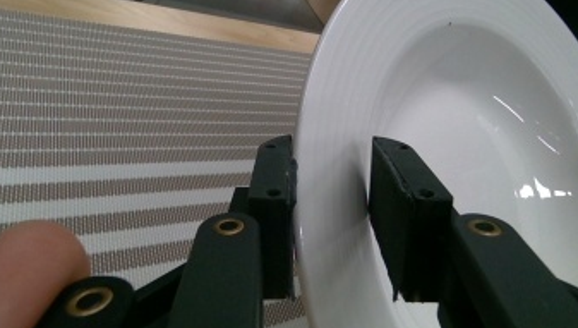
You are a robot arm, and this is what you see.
What is the distance between the camera and the spot at pixel (124, 193) in centimetres? Number only. 21.7
camera to the plate @ (467, 129) distance pls
Report lengths in centimetres. Number only. 17.8
Guess how far the spot at pixel (120, 110) is from the lens. Report lengths in centimetres. Number only. 25.6
